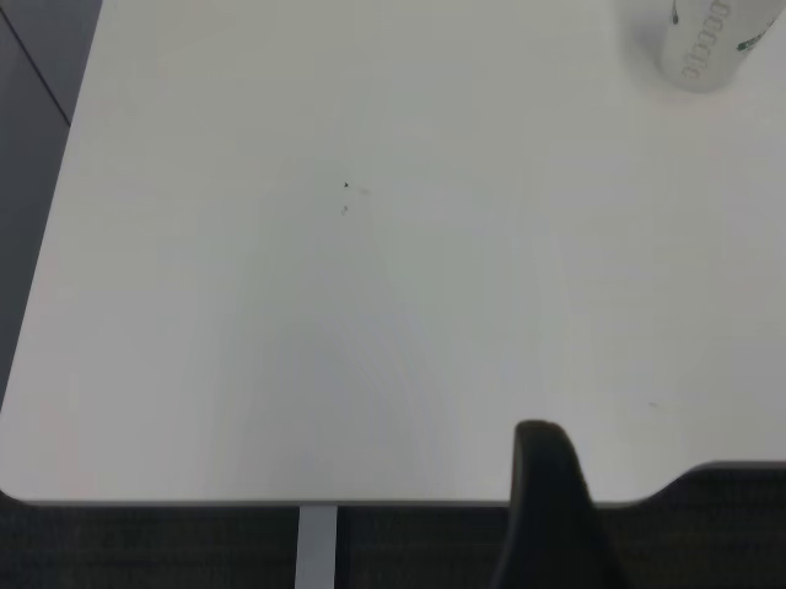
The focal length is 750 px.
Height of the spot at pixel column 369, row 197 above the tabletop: 0.0 cm
